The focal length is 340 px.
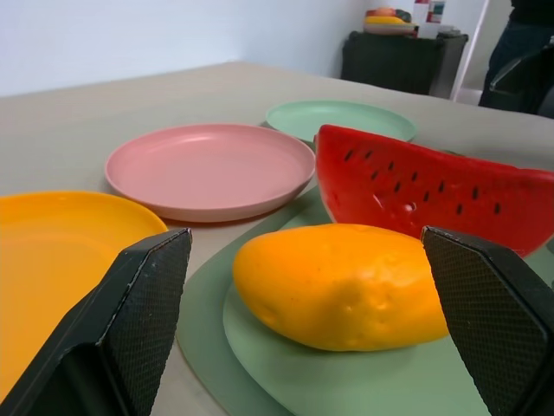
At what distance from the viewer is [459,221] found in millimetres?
179

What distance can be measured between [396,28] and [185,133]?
95.0 cm

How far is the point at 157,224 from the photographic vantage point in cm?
23.1

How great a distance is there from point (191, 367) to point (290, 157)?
247 mm

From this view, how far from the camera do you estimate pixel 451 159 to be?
17.7cm

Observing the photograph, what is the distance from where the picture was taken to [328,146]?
0.776ft

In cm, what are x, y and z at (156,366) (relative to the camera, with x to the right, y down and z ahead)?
(-2.7, 3.4, 7.4)

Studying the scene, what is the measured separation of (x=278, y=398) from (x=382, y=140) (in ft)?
0.494

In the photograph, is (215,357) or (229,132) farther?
(229,132)

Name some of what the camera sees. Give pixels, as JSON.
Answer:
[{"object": "dark cabinet", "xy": [402, 56]}]

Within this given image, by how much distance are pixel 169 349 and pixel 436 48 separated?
3.891 feet

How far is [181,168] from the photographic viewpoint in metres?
0.341

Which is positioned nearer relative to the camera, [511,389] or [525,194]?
[511,389]

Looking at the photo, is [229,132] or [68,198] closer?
[68,198]

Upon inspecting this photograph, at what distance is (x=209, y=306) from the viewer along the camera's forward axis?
18.3 cm

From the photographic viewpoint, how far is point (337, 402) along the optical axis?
0.137 meters

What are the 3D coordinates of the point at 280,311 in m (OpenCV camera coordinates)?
(0.001, 0.044, 0.146)

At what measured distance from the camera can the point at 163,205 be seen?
9.88 inches
